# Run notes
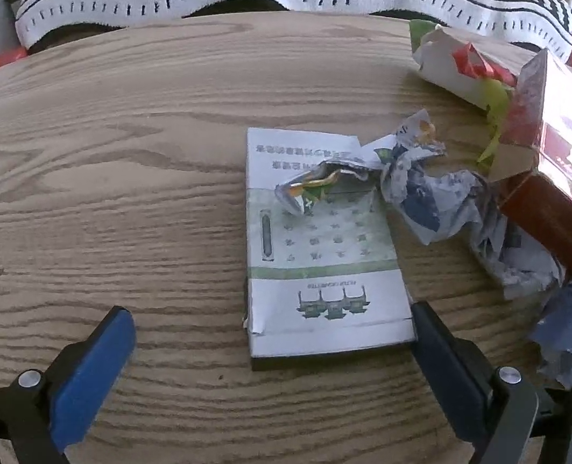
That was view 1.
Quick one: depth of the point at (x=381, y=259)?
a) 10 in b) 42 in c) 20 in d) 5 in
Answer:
d
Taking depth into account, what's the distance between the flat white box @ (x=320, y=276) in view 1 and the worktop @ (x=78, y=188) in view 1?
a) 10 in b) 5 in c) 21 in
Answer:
b
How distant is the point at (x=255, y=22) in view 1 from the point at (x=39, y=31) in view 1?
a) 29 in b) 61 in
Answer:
a
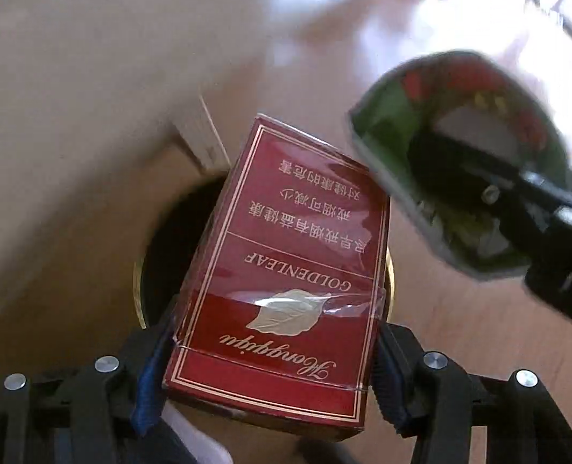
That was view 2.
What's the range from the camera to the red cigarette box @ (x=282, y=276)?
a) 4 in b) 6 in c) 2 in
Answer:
a
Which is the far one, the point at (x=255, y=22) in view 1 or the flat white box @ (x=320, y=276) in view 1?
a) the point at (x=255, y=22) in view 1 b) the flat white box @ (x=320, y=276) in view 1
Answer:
a
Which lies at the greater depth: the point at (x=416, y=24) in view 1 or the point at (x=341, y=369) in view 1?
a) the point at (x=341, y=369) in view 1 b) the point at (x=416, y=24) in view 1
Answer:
b
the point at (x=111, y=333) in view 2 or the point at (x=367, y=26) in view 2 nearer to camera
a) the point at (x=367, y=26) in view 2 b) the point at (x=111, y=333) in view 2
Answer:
b
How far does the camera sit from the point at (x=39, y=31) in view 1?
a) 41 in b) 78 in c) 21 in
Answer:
c
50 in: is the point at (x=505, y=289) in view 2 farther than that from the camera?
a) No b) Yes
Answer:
a
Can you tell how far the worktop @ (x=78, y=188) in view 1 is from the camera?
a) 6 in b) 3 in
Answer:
a
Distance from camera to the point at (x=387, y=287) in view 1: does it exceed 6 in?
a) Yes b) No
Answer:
b
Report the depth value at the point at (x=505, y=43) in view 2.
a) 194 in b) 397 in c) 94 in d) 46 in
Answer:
d
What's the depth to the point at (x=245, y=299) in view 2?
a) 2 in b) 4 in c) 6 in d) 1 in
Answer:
b
